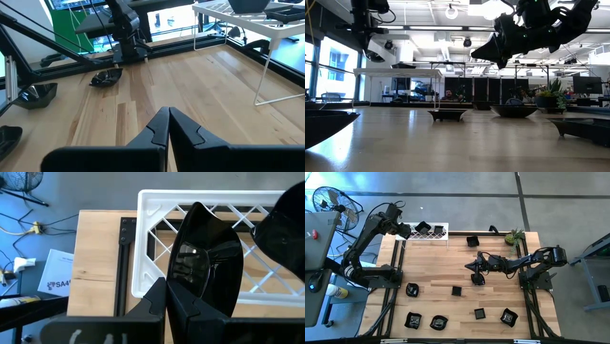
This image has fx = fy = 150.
Out of the spot at pixel (286, 282) and the spot at pixel (234, 200), which one is the farther away? the spot at pixel (286, 282)
For the rack near (152, 244) and the spot at pixel (8, 280), which is farther from the camera? the spot at pixel (8, 280)
Using depth, how far is the rack near (152, 244) from the spot at pixel (101, 325), in inches? 12.1 inches
How far is the spot at pixel (160, 186) from me, looking through this camera, in inches? 47.3 inches
distance camera the spot at pixel (22, 186)
Answer in inches. 45.7 inches
Is the spot at pixel (101, 325) nearer to the point the photo was taken from than the spot at pixel (104, 219)? True or false? true
